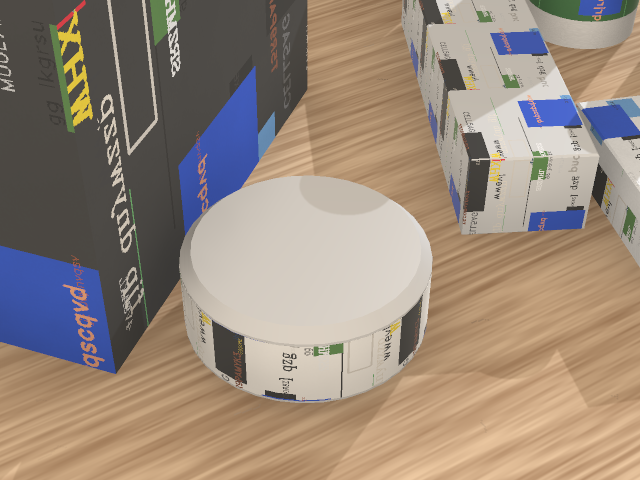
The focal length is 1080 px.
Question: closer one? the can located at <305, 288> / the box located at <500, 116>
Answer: Weighing the can located at <305, 288> against the box located at <500, 116> for camera distance, the nearer is the can.

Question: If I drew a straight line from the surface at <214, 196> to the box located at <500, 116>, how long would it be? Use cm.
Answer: The surface at <214, 196> and the box located at <500, 116> are 11 centimeters apart.

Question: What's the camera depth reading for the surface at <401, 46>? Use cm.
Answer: The surface at <401, 46> has a depth from the camera of 53 centimeters.

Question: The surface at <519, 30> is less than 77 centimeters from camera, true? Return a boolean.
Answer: True

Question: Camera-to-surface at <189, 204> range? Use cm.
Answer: From where the picture was taken, the surface at <189, 204> is about 39 centimeters away.

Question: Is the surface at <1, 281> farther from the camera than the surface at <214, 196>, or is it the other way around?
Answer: Between the surface at <214, 196> and the surface at <1, 281>, the one that lies farther from the camera is the surface at <214, 196>.

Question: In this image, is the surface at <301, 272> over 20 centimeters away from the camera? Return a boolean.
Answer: True

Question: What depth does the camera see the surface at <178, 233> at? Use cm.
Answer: Along the camera's viewing axis, the surface at <178, 233> is 39 centimeters out.

